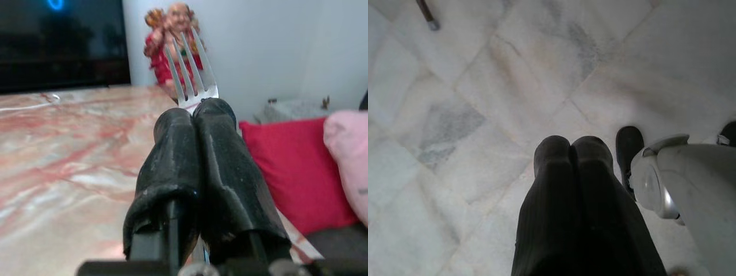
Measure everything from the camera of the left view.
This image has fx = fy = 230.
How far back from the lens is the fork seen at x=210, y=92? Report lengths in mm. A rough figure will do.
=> 122 mm
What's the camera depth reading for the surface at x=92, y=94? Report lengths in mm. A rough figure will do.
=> 804 mm
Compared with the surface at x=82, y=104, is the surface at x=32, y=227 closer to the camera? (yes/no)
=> yes
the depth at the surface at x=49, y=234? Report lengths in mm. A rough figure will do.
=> 256 mm
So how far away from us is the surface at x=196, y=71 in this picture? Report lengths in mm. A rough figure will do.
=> 128 mm
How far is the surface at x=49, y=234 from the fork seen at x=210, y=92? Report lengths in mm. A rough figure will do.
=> 249 mm
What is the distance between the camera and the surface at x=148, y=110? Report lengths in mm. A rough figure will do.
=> 652 mm
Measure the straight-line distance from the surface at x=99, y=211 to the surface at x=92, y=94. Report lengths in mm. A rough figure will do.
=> 602 mm
